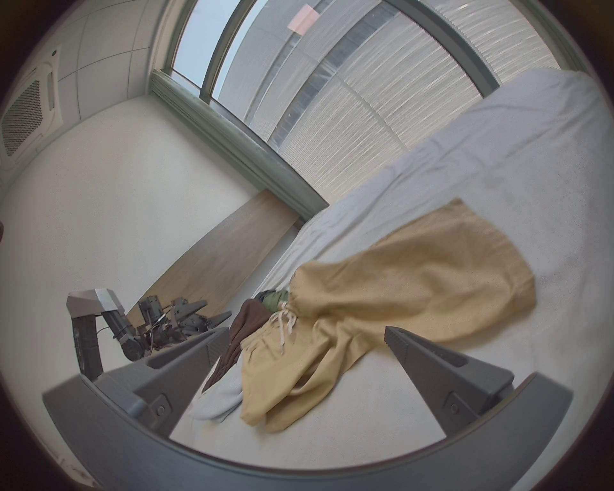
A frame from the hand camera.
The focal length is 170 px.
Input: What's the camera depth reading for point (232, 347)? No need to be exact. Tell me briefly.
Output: 422 millimeters.
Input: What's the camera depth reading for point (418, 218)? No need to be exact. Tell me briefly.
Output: 297 millimeters.
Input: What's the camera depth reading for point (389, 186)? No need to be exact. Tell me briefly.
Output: 551 millimeters.
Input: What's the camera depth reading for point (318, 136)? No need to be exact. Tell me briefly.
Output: 1060 millimeters.
